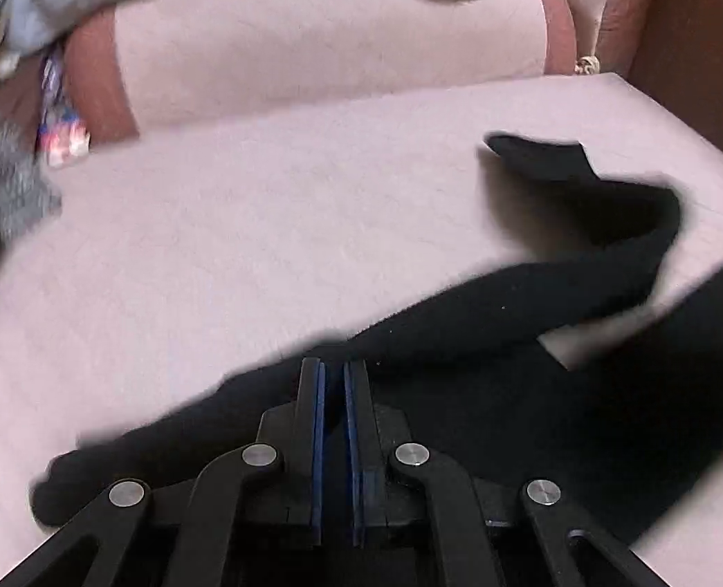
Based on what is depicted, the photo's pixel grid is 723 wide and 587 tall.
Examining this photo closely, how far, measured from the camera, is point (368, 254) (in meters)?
0.307

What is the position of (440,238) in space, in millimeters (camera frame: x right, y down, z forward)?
(60, -41, 317)

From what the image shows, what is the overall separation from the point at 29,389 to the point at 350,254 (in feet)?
0.827

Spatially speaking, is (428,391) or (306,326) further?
(306,326)

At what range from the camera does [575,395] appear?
0.719 ft

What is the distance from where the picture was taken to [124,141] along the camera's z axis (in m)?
0.457

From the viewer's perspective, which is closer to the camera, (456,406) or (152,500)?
(152,500)

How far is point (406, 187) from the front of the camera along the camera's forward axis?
360mm

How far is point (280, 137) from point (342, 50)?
167mm

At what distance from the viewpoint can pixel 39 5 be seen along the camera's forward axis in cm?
32.1

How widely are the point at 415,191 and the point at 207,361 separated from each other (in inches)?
8.73

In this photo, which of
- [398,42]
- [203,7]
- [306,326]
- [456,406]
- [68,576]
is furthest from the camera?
[398,42]

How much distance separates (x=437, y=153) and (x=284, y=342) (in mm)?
251

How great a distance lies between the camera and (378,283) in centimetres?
28.8

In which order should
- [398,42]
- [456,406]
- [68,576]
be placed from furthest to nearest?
[398,42] > [456,406] > [68,576]

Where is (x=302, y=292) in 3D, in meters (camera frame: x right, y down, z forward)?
(-0.039, -0.001, 0.283)

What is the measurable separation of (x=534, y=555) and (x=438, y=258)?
10.12 inches

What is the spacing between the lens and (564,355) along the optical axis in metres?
0.240

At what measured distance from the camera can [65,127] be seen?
0.434m

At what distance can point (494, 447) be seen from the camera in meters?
0.200

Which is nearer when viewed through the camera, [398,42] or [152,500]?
[152,500]

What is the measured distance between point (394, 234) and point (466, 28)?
0.398 meters

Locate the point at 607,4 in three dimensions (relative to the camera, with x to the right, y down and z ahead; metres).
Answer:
(0.445, -0.492, 0.523)
